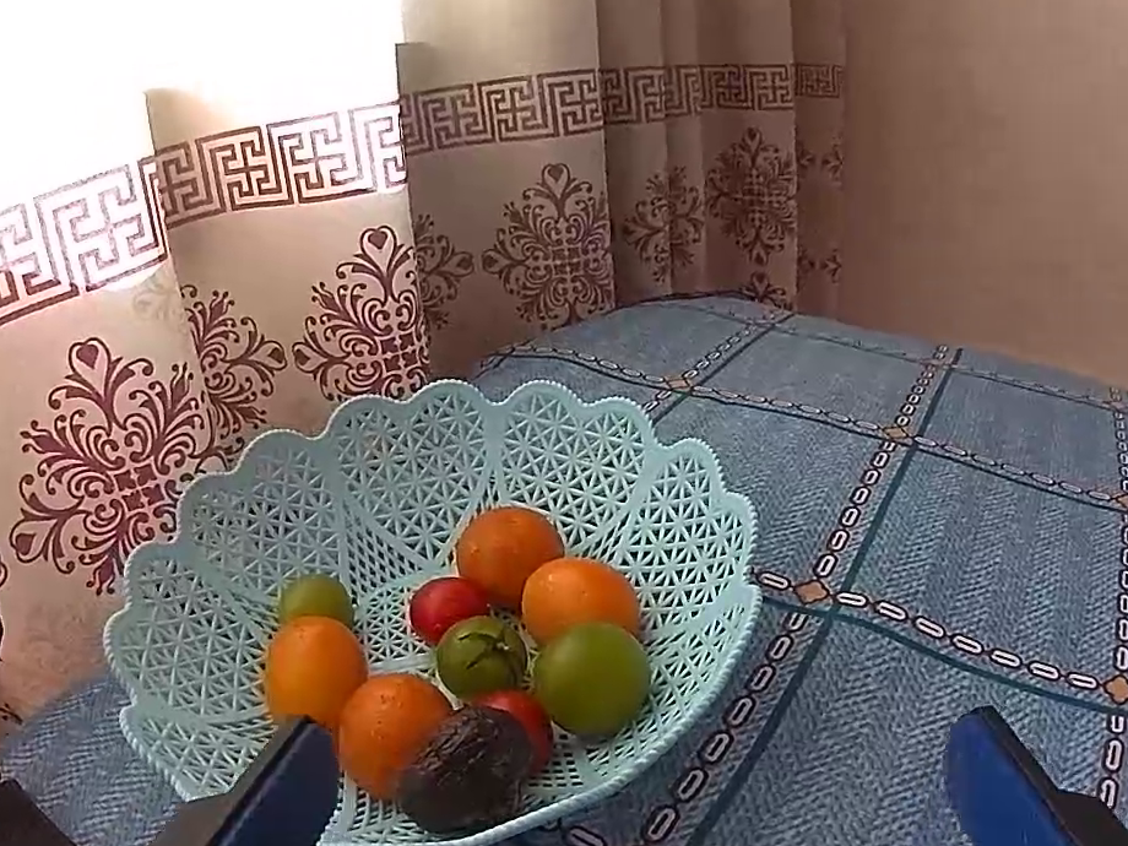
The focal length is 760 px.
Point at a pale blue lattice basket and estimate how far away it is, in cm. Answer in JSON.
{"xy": [402, 480], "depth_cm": 31.0}
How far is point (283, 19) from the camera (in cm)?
30.7
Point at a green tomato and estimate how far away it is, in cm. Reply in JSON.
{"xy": [592, 676], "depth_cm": 20.7}
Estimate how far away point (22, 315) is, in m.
0.234
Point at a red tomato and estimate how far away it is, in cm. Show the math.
Position in the image: (448, 608)
Edges: (410, 623), (478, 586)
Size in the image = √((478 − 410)² + (623 − 586)²) = 77 px
Real size ≈ 2.7 cm
Distance = focal length × real size ÷ size in the image = 760 × 2.7 ÷ 77 = 26.6 cm
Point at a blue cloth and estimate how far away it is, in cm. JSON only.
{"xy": [1077, 627], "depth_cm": 25.6}
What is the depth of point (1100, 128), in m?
0.780
